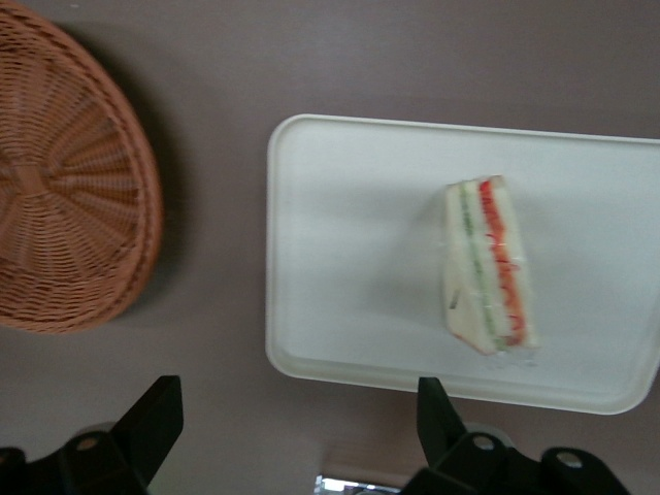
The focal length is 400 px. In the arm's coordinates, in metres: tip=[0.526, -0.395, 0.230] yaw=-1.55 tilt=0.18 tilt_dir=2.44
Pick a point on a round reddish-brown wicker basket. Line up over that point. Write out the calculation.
Round reddish-brown wicker basket: at (80, 210)
Going straight down, the gripper lands at: (347, 236)
Error right in the picture: about -0.259 m
Error up in the picture: about 0.024 m
Picture right, in the arm's axes = (cos(yaw), sin(yaw)) = (cos(-1.55), sin(-1.55)) = (0.021, -1.000)
Picture up, in the arm's axes = (-sin(yaw), cos(yaw)) = (1.000, 0.021)
Move = error right * picture right + error up * picture up = -0.259 * (0.021, -1.000) + 0.024 * (1.000, 0.021) = (0.019, 0.260) m
New position = tip + move = (0.526, -0.395) + (0.019, 0.260) = (0.545, -0.135) m
Distance to move = sqrt(0.019^2 + 0.260^2) = 0.261 m
Lined up to begin with (within 0.02 m)? 0.261 >= 0.02, so no
